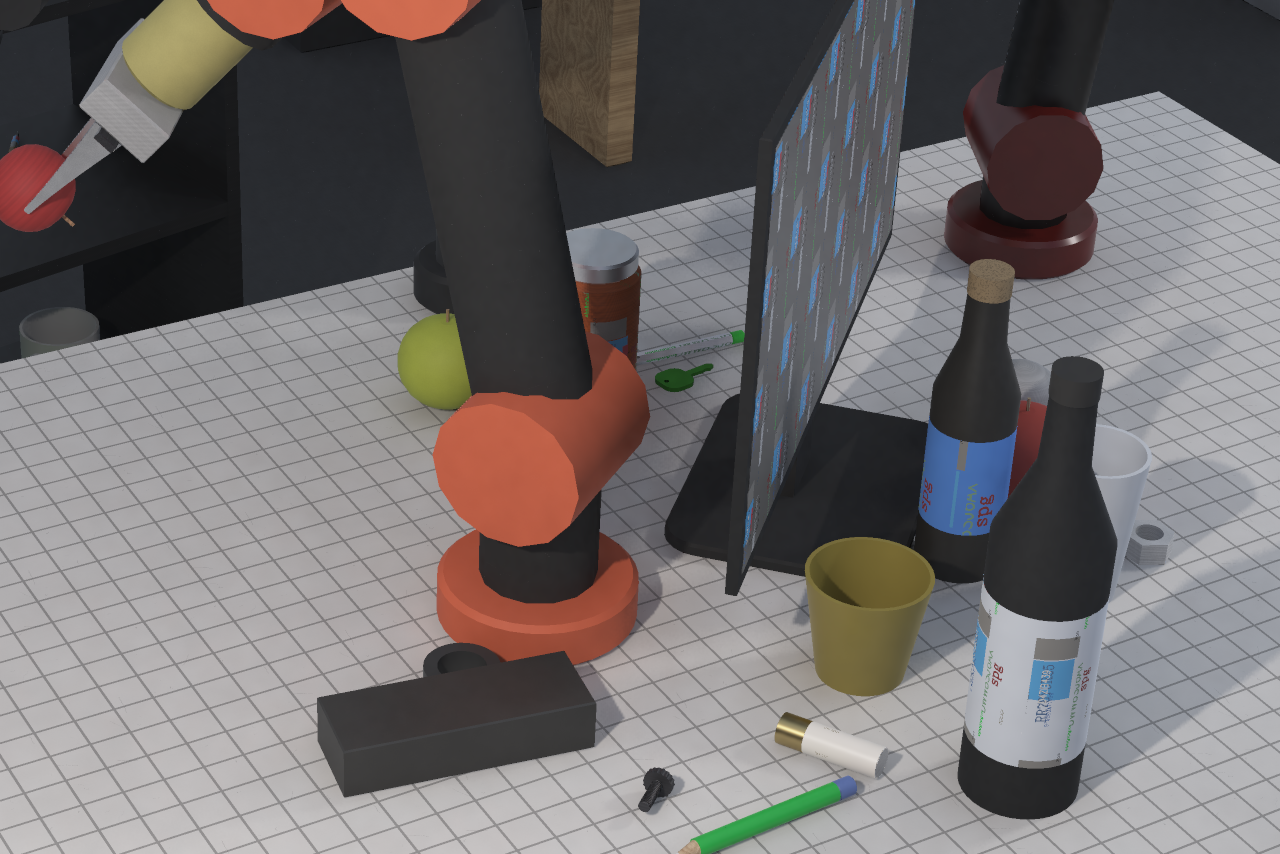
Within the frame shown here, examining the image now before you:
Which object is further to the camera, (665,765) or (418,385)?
(418,385)

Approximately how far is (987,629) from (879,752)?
0.120m

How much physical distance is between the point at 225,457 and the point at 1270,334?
0.845m

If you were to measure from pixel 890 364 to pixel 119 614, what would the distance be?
2.161ft

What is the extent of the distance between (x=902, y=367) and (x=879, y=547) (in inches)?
14.65

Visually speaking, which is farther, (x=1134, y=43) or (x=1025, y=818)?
(x=1134, y=43)

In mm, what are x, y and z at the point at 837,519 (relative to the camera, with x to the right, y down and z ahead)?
(140, 65, 2054)

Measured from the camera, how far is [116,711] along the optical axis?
184.4 cm

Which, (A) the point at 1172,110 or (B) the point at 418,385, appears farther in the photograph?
(A) the point at 1172,110

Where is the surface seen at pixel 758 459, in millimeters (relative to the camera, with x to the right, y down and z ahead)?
(75, 20, 1829)

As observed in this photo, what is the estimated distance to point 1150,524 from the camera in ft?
6.743

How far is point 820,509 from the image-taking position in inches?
81.28

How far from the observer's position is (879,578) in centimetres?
192.2

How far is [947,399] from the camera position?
1.946 metres

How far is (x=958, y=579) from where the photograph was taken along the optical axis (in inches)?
79.11

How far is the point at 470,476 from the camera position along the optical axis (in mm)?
1852

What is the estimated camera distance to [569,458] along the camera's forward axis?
5.948ft
